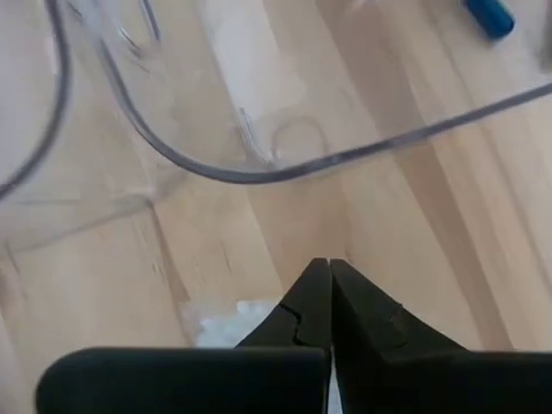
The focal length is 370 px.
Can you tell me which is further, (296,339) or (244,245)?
(244,245)

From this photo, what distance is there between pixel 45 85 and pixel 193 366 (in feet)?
0.70

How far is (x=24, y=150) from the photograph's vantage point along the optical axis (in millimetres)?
198

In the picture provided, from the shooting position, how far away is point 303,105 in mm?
185

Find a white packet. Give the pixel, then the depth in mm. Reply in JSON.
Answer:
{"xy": [223, 322], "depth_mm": 184}

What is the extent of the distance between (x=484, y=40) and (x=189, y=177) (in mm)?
161

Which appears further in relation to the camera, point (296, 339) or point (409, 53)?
point (409, 53)

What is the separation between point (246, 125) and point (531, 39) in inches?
5.77

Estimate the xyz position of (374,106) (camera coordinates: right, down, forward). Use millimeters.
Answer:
(49, -50, 182)

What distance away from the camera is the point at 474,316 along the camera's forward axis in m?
0.17

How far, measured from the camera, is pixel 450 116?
17.8 centimetres

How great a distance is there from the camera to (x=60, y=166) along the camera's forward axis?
196 mm

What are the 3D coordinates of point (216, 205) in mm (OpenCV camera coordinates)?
(-29, -1, 187)

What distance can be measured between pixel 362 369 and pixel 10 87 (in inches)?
8.75

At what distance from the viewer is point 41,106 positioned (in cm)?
19.8

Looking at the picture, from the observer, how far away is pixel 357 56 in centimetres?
18.3

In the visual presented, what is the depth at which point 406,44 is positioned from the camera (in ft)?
0.59
